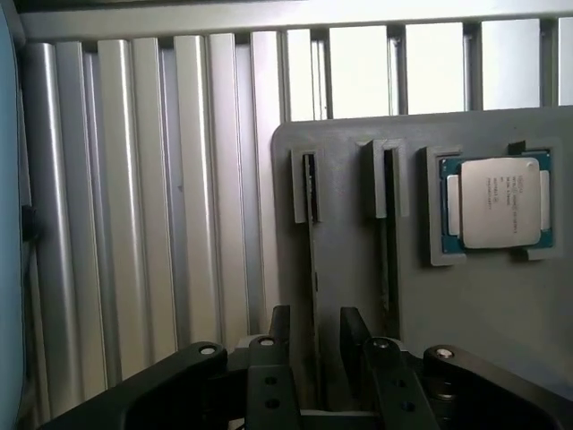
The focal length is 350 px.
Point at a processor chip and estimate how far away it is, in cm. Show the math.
Pixel: (500, 188)
Edges: (499, 157), (502, 247)
Size in pixels = sqrt((502 - 499)^2 + (247 - 157)^2) = 90 px
Physical size: about 4.2 cm
Distance from the camera = focal length * physical size / size in pixels = 350 * 4.2 / 90 = 16.3 cm
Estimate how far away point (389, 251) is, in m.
0.166
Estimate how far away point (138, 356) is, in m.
0.193
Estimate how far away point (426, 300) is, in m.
0.182
